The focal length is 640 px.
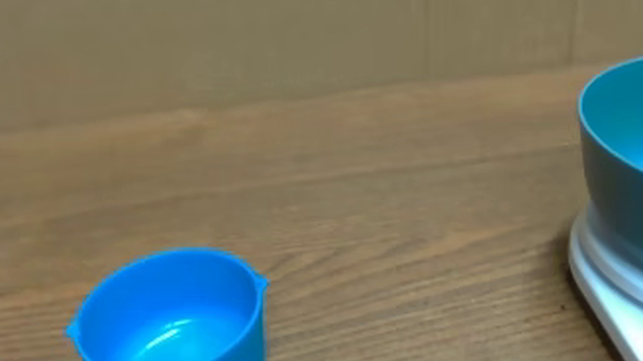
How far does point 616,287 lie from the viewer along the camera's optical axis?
1.021 feet

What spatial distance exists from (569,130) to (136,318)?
0.362 meters

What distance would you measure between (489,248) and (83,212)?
28.4cm

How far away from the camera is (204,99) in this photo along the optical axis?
0.607 meters

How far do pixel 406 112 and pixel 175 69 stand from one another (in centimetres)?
21.6

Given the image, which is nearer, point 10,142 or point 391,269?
point 391,269

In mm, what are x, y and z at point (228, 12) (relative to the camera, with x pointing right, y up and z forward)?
(-83, 150, 571)

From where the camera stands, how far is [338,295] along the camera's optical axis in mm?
362

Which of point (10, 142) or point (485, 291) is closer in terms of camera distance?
point (485, 291)

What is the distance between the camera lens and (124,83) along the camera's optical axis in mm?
593

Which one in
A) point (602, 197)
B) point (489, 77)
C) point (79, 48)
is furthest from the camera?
point (489, 77)

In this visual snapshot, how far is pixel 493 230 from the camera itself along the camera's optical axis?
0.402m

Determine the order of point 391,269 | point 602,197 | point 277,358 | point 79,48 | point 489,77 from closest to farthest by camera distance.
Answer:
point 602,197 < point 277,358 < point 391,269 < point 79,48 < point 489,77

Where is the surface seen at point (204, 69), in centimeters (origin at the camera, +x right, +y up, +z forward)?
(-10.8, 10.3, 59.4)

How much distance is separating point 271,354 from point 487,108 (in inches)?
12.55

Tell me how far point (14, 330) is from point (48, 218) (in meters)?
0.117

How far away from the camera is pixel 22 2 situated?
0.550 m

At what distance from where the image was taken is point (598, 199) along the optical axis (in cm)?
30.3

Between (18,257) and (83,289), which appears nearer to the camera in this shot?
(83,289)

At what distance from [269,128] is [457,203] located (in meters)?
0.196

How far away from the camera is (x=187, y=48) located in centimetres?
58.2

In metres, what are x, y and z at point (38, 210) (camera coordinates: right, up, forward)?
(-0.207, -0.022, 0.470)

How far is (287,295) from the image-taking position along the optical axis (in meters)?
0.366
